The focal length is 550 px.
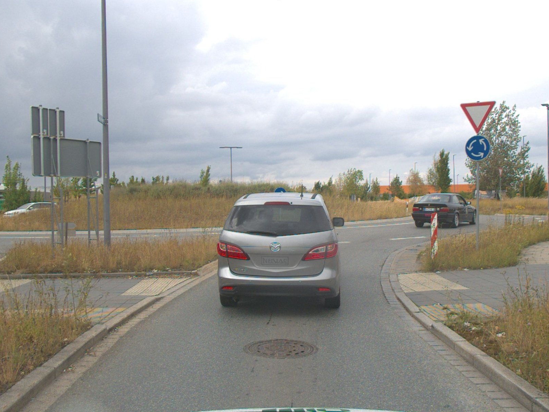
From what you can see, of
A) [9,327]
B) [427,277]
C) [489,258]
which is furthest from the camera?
[489,258]

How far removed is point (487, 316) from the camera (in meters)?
6.86

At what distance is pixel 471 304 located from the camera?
7.68 metres

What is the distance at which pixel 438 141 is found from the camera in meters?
13.8

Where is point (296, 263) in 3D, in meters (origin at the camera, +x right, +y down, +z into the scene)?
(0.29, 0.71, 7.17)

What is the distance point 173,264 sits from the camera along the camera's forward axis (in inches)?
449

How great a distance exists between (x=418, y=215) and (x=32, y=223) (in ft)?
61.7

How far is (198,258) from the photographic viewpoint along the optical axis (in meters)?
12.3

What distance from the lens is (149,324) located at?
22.6 ft

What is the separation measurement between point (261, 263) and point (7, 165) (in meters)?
63.1

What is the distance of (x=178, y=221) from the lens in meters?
24.9

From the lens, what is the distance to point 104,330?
624 cm

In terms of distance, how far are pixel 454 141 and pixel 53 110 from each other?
31.9 feet

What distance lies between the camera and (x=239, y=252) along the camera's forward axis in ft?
23.9

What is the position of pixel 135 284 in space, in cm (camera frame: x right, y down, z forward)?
(-251, 136, 1005)

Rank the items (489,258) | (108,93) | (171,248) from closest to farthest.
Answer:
(489,258) < (108,93) < (171,248)

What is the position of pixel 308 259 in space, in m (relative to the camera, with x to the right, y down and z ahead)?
(0.44, 0.66, 7.12)

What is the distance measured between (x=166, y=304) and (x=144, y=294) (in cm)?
86

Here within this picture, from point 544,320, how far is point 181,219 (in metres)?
21.4

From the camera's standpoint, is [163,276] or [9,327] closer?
[9,327]

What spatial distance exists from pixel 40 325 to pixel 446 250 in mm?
9456

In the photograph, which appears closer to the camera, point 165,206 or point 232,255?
point 232,255

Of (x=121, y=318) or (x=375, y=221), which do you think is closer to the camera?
(x=121, y=318)
